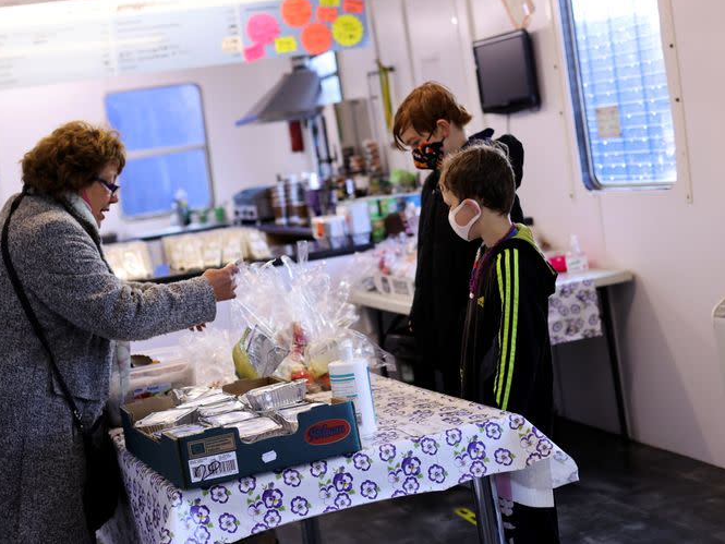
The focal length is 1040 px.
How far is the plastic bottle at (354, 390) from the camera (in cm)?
233.8
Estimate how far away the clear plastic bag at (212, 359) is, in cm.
333.8
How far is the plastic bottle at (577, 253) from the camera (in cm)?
494.1
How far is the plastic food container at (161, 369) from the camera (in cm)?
314.5
